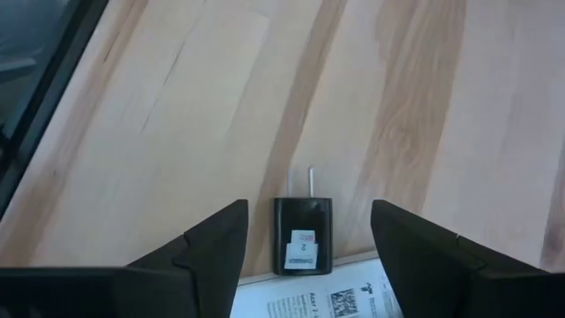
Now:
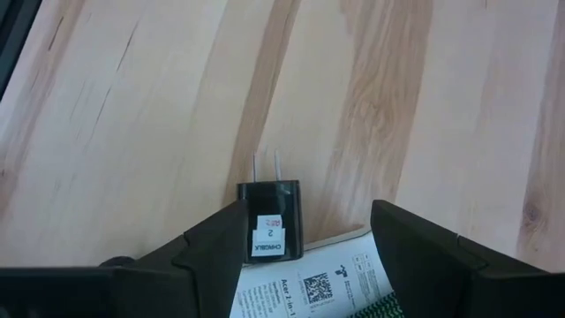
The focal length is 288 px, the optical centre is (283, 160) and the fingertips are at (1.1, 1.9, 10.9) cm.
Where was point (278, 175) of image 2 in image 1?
[312, 192]
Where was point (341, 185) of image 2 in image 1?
[368, 204]
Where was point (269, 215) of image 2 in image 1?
[303, 230]
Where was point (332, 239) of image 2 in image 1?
[359, 256]
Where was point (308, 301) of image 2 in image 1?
[334, 315]
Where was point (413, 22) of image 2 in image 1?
[443, 50]
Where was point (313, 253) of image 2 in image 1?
[342, 269]
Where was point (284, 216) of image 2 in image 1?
[317, 232]
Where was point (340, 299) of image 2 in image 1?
[364, 315]
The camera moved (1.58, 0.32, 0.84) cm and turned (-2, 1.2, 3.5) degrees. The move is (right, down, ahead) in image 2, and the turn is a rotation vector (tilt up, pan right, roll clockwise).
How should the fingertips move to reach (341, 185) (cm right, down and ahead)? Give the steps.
In image 1: (368, 204)
Lens distortion: small
Without the rotation = (368, 204) rotated by (2, -1.2, -3.5) degrees = (363, 189)
Parallax in x = 363 − 341 = 22 px
Pixels from centre = 363 − 283 = 80 px
Depth = (focal length × move right − pixels from centre × move ahead) ÷ parallax = (288 × 1.58 − 80 × 0.84) ÷ 22 = (455.04 − 67.2) ÷ 22 = 387.84 ÷ 22 = 17.6 cm
Right of the camera = (x − centre x) × depth ÷ focal length = (341 − 283) × 17.6 ÷ 288 = 3.5 cm
Down from the camera = (y − centre y) × depth ÷ focal length = (185 − 160) × 17.6 ÷ 288 = 1.5 cm
From the fingertips = (right, down, depth) − fingertips = (3.5, 1.5, 17.6) − (1.1, 1.9, 10.9) = (2.4, -0.4, 6.7) cm
If I closed now, would that point be between the fingertips? no
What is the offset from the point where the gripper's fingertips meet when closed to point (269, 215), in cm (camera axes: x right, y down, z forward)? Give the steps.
In image 1: (303, 230)
Lens distortion: small
Without the rotation = (303, 230) rotated by (2, -1.2, -3.5) degrees = (301, 218)
Parallax in x = 301 − 269 = 32 px
Pixels from centre = 301 − 283 = 18 px
Depth = (focal length × move right − pixels from centre × move ahead) ÷ parallax = (288 × 1.58 − 18 × 0.84) ÷ 32 = (455.04 − 15.12) ÷ 32 = 439.92 ÷ 32 = 13.7 cm
Right of the camera = (x − centre x) × depth ÷ focal length = (269 − 283) × 13.7 ÷ 288 = -0.7 cm
Down from the camera = (y − centre y) × depth ÷ focal length = (215 − 160) × 13.7 ÷ 288 = 2.6 cm
From the fingertips = (right, down, depth) − fingertips = (-0.7, 2.6, 13.7) − (1.1, 1.9, 10.9) = (-1.8, 0.7, 2.8) cm
If I closed now, would that point be between the fingertips? no
